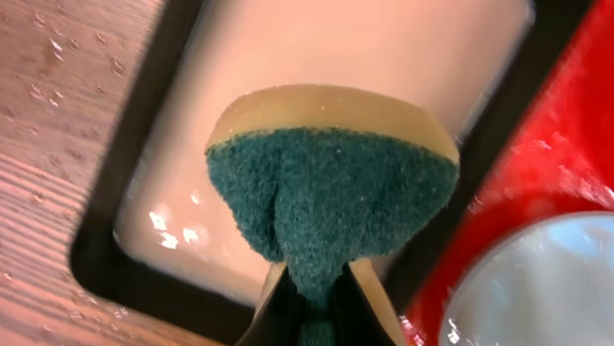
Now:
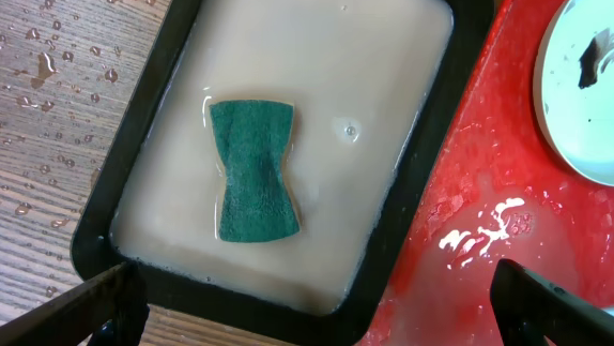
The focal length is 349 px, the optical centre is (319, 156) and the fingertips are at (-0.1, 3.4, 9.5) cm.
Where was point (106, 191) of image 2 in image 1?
[106, 194]
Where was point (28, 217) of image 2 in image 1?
[43, 207]
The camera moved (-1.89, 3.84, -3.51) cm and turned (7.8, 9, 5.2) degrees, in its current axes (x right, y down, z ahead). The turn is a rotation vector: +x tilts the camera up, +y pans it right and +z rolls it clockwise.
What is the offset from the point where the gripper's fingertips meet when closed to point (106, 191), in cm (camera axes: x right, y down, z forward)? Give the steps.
Same point in image 1: (106, 194)
Lens distortion: small
Corrected for the turn = (106, 194) rotated by (-7.8, -9, -5.2) degrees = (21, 276)
Disparity in x = 21 - 106 = -85 px
Pixels from centre = 21 - 319 = -298 px
Depth = (focal length × move right - pixels from centre × move ahead) / disparity = (349 × (-1.89) - (-298) × (-3.51)) / (-85) = (-659.61 - 1045.98) / (-85) = -1705.59 / (-85) = 20.1 cm
Right of the camera = (x - centre x) × depth / focal length = (106 - 319) × 20.1 / 349 = -12.3 cm
Down from the camera = (y - centre y) × depth / focal length = (191 - 156) × 20.1 / 349 = 2.0 cm
Offset = (right, down, depth) - fingertips = (-12.3, 2.0, 20.1) - (-0.1, 3.4, 9.5) = (-12.2, -1.4, 10.6) cm
Would closing now pinch that exact spot? no
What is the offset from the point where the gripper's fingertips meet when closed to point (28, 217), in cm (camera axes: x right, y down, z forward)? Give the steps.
Same point in image 1: (43, 207)
Lens distortion: small
Corrected for the turn = (43, 207) rotated by (-7.8, -9, -5.2) degrees = (-64, 302)
Disparity in x = -64 - 28 = -92 px
Pixels from centre = -64 - 319 = -383 px
Depth = (focal length × move right - pixels from centre × move ahead) / disparity = (349 × (-1.89) - (-383) × (-3.51)) / (-92) = (-659.61 - 1344.33) / (-92) = -2003.94 / (-92) = 21.8 cm
Right of the camera ≈ -18.5 cm
Down from the camera ≈ 3.9 cm
Offset = (right, down, depth) - fingertips = (-18.5, 3.9, 21.8) - (-0.1, 3.4, 9.5) = (-18.4, 0.5, 12.3) cm
Would closing now pinch that exact spot? no
